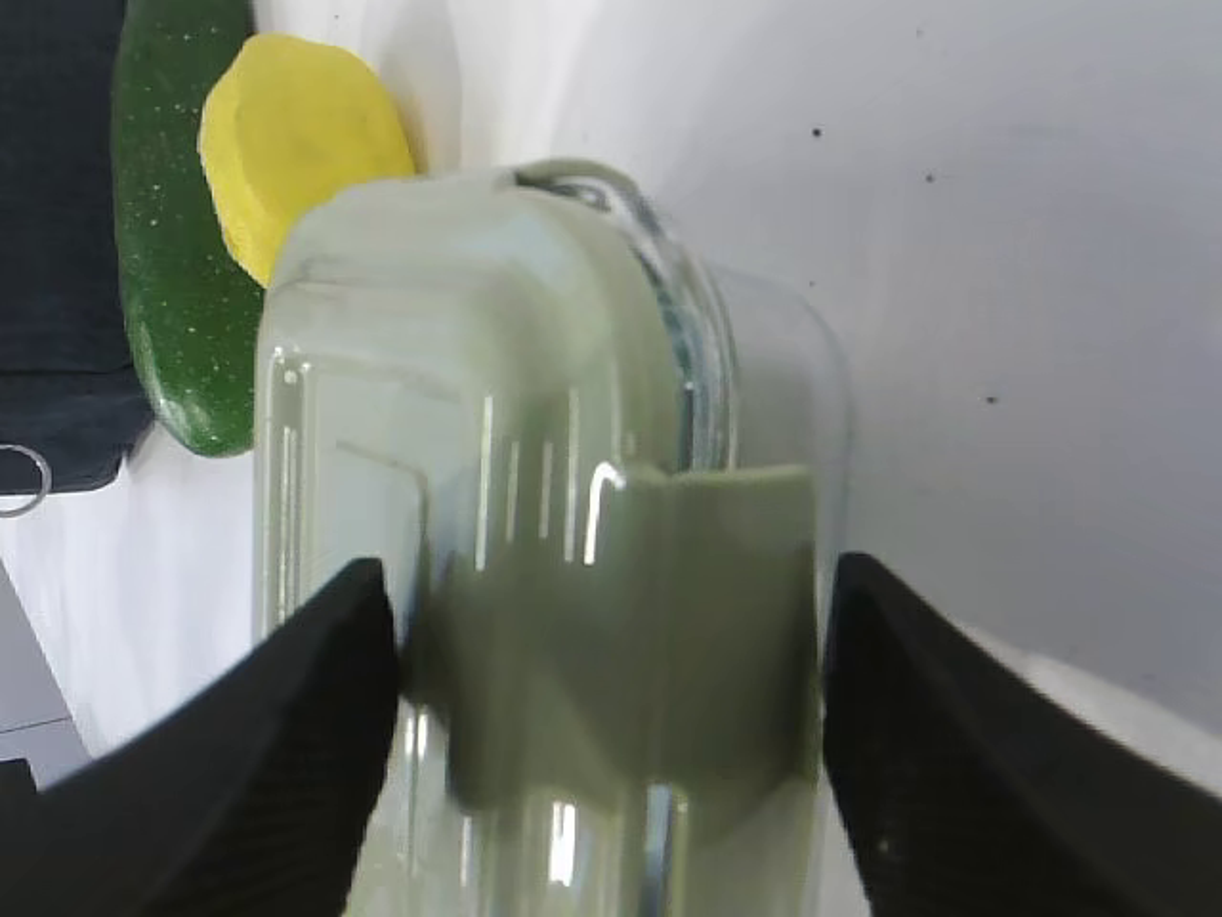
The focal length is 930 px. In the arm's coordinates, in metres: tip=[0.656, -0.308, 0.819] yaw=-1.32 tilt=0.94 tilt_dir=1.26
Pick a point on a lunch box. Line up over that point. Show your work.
Lunch box: pixel (499, 383)
Spot straight below the gripper: (606, 620)
Gap right in the picture ≈ 0.003 m
Gap up in the picture ≈ 0.029 m
Picture right, in the arm's axes = (cos(yaw), sin(yaw)) = (cos(-1.32), sin(-1.32)) = (0.248, -0.969)
Picture up, in the arm's axes = (-sin(yaw), cos(yaw)) = (0.969, 0.248)
Move = gap right × picture right + gap up × picture up = 0.003 × (0.248, -0.969) + 0.029 × (0.969, 0.248) = (0.029, 0.004) m
Target = tip + move = (0.656, -0.308) + (0.029, 0.004) = (0.685, -0.304) m
Length of the move = √(0.029² + 0.004²) = 0.029 m
Lined up already (within 0.02 m)? 0.029 ≥ 0.02, so no
